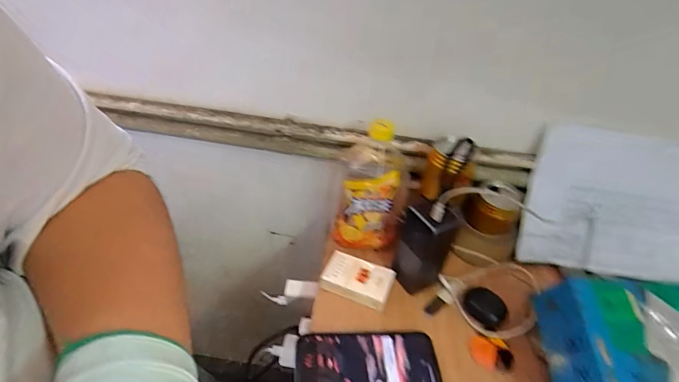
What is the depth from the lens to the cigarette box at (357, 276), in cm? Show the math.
Edges: (324, 268), (389, 293)
Real size across the line of sight: about 9.7 cm
Apparent size = sqrt((389 - 324)^2 + (293 - 268)^2) = 70 px
Focal length: about 390 px
Depth = focal length * real size / apparent size = 390 * 9.7 / 70 = 54.0 cm
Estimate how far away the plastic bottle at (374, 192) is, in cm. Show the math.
Edges: (381, 118), (363, 249)
Real size across the line of sight: about 19.2 cm
Apparent size = sqrt((381 - 363)^2 + (249 - 118)^2) = 132 px
Depth = focal length * real size / apparent size = 390 * 19.2 / 132 = 56.7 cm
